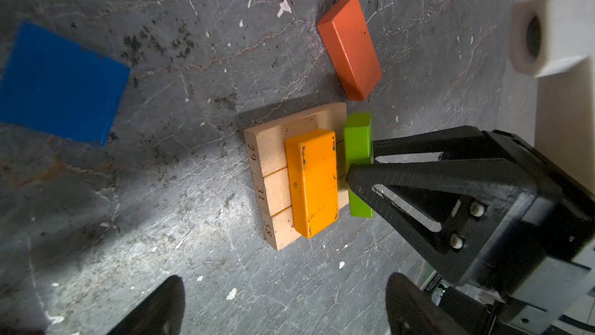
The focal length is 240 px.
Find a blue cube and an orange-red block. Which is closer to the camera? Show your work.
Blue cube: pixel (61, 86), depth: about 7.9 cm
Orange-red block: pixel (342, 27), depth: about 15.2 cm
Depths: 7.9 < 15.2
Closer: blue cube
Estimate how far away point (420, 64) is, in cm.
25.0
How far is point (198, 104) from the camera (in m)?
0.121
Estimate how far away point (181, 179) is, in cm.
12.3
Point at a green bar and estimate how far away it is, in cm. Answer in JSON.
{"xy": [359, 121], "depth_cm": 14.6}
